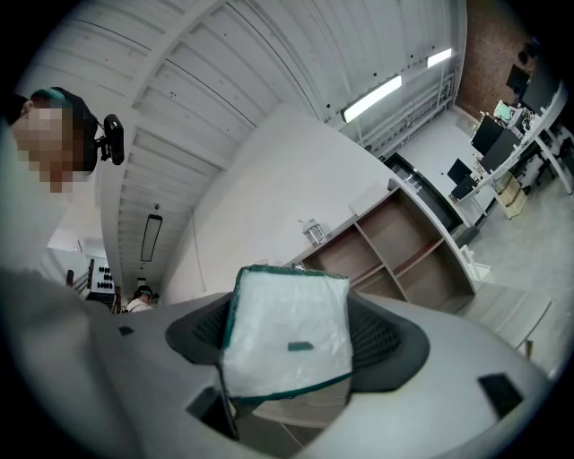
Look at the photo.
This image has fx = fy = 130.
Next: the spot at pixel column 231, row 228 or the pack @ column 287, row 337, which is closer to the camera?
pack @ column 287, row 337

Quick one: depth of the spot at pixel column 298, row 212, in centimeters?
87.1

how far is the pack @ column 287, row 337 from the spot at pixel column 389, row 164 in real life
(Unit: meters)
4.513

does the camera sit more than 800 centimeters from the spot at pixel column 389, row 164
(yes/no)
No.

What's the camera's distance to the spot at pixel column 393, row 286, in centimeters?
49.7

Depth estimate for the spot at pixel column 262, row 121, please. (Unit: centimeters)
139.9

